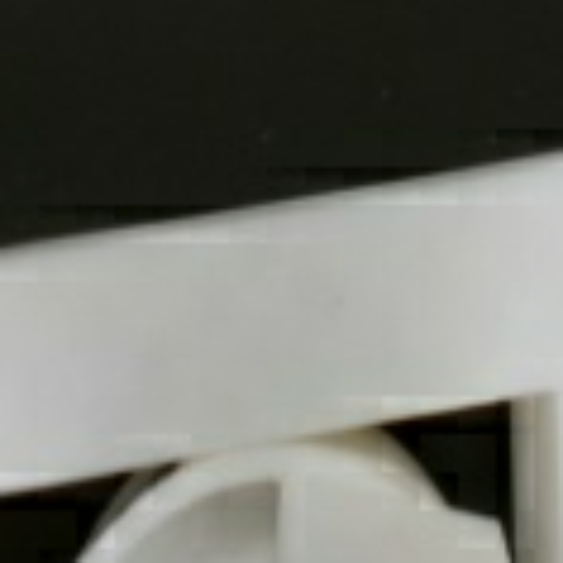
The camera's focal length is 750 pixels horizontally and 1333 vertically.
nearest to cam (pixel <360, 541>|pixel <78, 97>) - Pixel <360, 541>
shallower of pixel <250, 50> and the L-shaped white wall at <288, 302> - The L-shaped white wall at <288, 302>
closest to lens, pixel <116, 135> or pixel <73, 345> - Pixel <73, 345>
